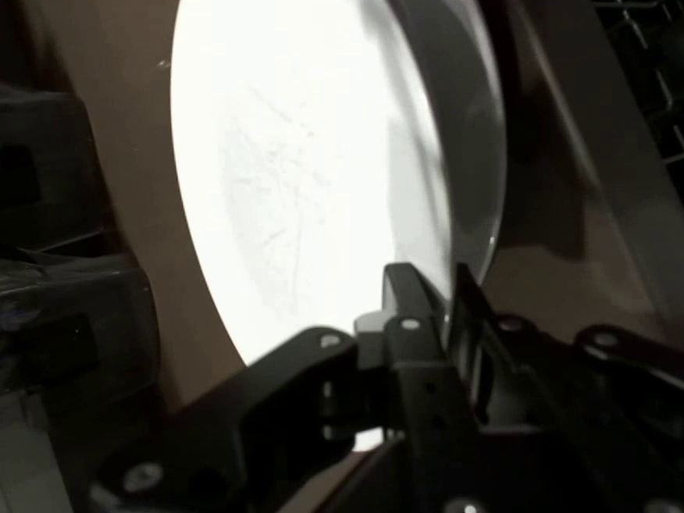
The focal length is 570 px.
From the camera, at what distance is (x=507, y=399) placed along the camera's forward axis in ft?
0.39

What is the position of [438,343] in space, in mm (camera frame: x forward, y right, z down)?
(125, 21, 19)

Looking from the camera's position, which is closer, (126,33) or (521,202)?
(521,202)

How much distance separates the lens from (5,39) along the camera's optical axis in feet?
2.24

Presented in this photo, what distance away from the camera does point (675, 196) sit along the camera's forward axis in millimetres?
189

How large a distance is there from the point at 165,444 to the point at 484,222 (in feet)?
0.36

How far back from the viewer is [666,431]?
0.366 ft

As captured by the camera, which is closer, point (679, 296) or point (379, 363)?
point (379, 363)

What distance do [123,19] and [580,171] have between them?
14.96 inches

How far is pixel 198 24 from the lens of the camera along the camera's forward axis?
22.3cm

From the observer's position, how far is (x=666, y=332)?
6.55 inches

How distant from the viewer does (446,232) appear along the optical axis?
0.15m

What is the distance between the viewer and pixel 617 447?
83 millimetres

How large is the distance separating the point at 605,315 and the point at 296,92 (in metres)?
0.12

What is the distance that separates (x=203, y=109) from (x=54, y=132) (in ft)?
1.28

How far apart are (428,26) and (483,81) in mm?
22

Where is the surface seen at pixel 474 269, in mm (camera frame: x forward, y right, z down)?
(169, 39, 4)

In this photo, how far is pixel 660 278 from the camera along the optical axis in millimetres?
172

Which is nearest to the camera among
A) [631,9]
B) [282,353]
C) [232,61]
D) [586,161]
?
[282,353]

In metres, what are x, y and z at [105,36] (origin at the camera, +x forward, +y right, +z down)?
(0.467, -0.196, -0.182)

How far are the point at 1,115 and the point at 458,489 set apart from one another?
1.947 ft

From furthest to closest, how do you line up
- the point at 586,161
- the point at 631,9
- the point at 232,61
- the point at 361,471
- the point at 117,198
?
the point at 117,198
the point at 631,9
the point at 232,61
the point at 586,161
the point at 361,471

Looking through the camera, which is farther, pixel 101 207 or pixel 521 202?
pixel 101 207
